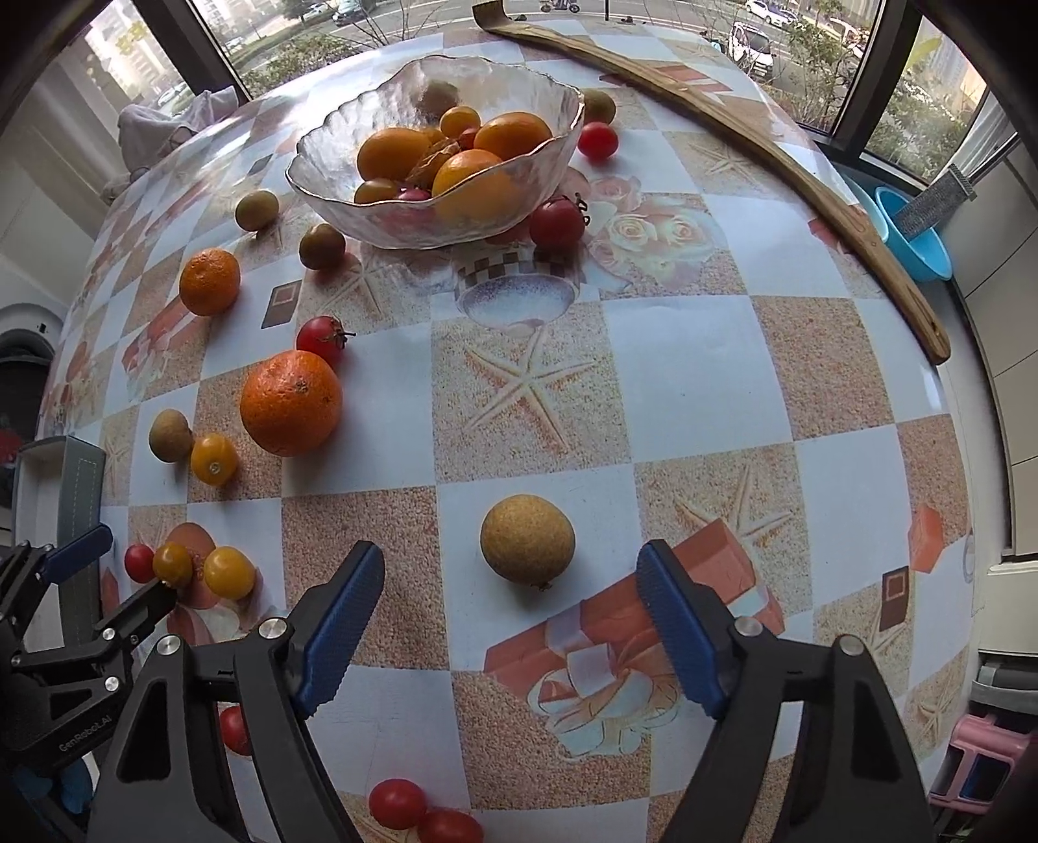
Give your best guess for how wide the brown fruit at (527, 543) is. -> 2.7 cm wide.
